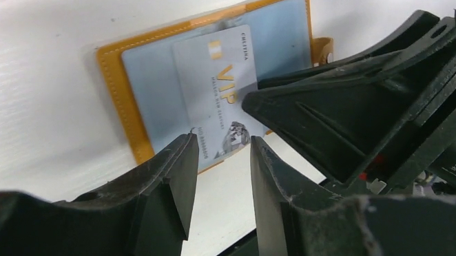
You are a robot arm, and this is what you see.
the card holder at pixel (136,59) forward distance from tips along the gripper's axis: 1.8 inches
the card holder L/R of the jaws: left
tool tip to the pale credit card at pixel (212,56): 2.6 inches
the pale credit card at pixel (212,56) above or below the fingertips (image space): above
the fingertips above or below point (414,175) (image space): above
